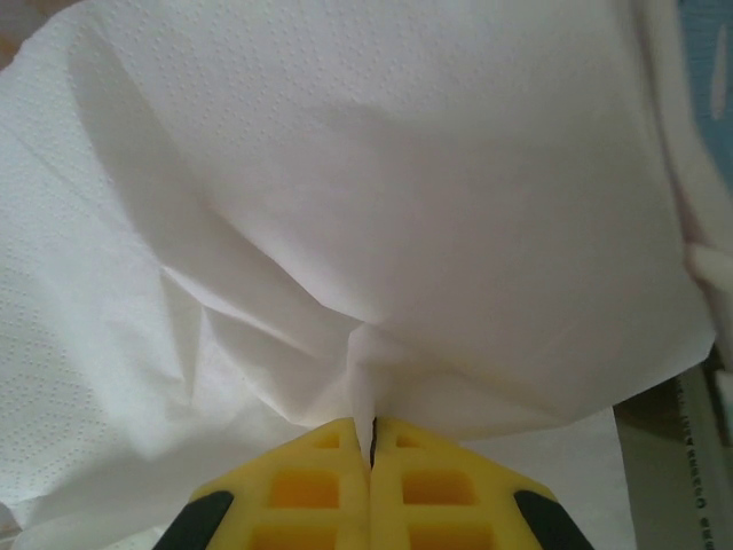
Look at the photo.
Which one is less deep in the scene, the point at column 128, row 408 or the point at column 400, row 497?
=> The point at column 400, row 497
the camera and the point at column 272, row 505 more than 4 centimeters apart? (yes/no)
=> Yes
depth from camera for the point at column 416, row 452
=> About 7.5 centimeters
I need the actual distance from the point at column 400, row 497 to the point at column 144, row 314, not the on-screen one.
=> About 9.3 centimeters
Report the depth value at the point at column 144, row 314.
=> About 12.4 centimeters
